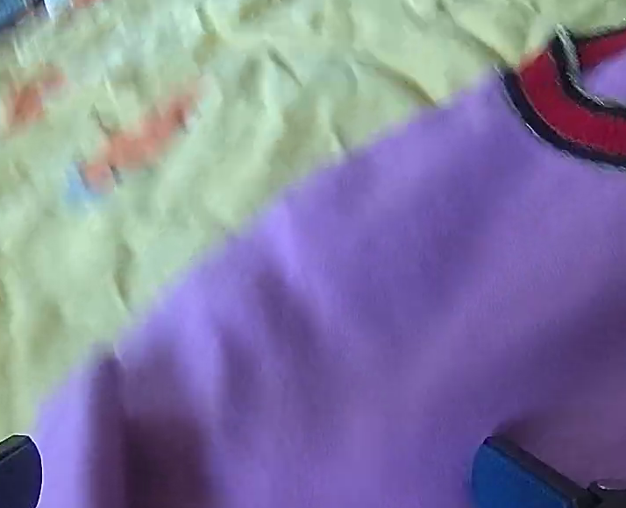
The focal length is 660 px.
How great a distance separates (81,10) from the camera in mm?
620

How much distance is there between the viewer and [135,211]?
28.7cm

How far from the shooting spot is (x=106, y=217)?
0.967ft

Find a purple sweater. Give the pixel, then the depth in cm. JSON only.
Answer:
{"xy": [444, 317], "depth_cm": 17.6}

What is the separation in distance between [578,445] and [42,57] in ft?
1.828

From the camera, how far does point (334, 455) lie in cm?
16.1

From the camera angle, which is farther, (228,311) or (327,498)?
(228,311)

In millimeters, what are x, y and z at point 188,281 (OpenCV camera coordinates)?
(-44, 10, 228)

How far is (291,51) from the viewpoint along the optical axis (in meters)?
0.337

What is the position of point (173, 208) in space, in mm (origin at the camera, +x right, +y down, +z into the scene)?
(-60, -20, 275)

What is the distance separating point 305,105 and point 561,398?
185 mm

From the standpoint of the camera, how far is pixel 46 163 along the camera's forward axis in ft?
1.215

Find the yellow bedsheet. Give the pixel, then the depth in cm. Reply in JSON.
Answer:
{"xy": [312, 54], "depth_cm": 32.4}

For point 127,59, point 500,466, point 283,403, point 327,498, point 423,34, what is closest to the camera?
point 500,466

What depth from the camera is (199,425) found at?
18.3 centimetres

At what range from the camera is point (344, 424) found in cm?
16.6

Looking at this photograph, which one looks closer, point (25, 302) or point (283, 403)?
point (283, 403)

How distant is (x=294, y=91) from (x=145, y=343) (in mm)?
146

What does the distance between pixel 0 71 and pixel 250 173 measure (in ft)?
1.387
